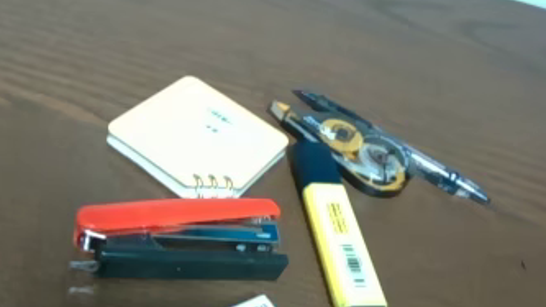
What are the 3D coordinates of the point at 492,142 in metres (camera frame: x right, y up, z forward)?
(0.162, 0.008, 0.422)

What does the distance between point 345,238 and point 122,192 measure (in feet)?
0.391

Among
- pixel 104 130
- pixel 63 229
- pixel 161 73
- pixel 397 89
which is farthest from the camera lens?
pixel 397 89

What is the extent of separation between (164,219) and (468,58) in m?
0.365

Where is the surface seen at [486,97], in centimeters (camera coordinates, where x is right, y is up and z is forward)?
(17.3, 4.5, 46.8)

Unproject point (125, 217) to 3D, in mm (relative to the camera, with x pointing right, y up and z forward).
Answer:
(-68, -29, 237)

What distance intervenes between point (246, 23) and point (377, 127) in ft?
0.439

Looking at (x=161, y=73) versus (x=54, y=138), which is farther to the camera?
(x=161, y=73)

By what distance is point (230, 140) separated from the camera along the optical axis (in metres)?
0.310

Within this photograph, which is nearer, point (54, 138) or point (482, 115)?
point (54, 138)

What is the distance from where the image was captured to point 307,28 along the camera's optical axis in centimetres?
45.7

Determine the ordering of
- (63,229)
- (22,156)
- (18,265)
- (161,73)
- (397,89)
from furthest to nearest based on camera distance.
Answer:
(397,89) > (161,73) > (22,156) > (63,229) > (18,265)

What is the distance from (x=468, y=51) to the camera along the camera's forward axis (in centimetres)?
51.7

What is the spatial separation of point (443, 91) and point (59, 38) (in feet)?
0.983

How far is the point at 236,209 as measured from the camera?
0.261 m

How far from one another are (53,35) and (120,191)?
140 mm

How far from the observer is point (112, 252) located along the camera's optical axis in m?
0.227

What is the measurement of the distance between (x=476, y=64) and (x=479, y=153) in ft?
0.421

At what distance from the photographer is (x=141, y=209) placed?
0.243 meters

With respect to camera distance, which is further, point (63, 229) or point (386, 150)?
point (386, 150)

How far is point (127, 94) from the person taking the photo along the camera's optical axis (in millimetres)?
328

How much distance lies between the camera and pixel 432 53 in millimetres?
493

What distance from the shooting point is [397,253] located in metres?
0.309
